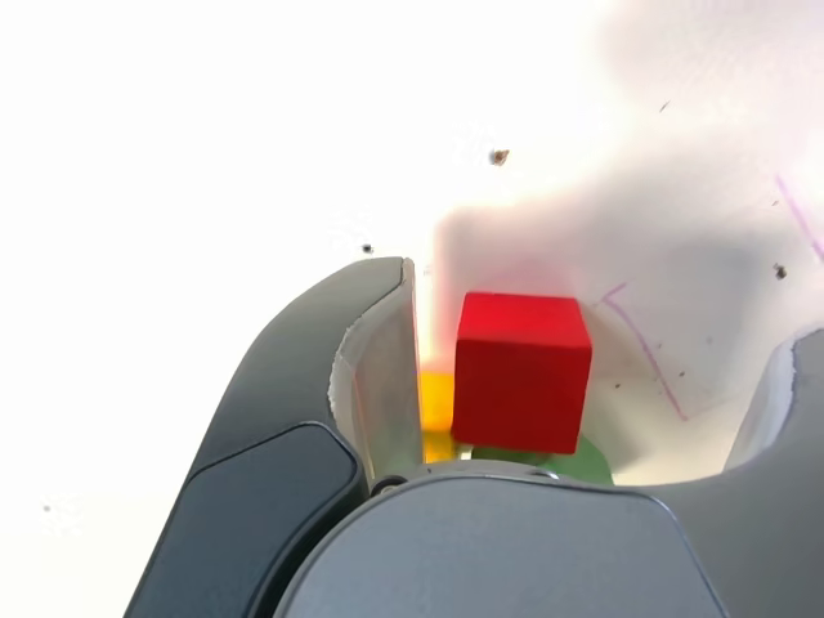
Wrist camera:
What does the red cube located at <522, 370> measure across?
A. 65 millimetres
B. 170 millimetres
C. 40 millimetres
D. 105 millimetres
C
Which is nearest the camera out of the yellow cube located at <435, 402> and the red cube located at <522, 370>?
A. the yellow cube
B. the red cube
B
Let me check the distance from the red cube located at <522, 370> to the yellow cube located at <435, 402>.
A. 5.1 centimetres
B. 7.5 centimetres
A
